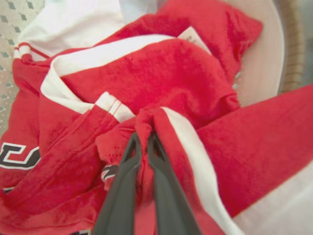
what is distance between the point at column 43, row 45 and the point at column 17, row 36
(in mm) 24 mm
What distance separates the point at column 289, row 10 from the camera, in mm? 111 mm
Does the camera see the point at column 248, row 98 from a shorter distance than the point at column 300, row 55? Answer yes or no. no
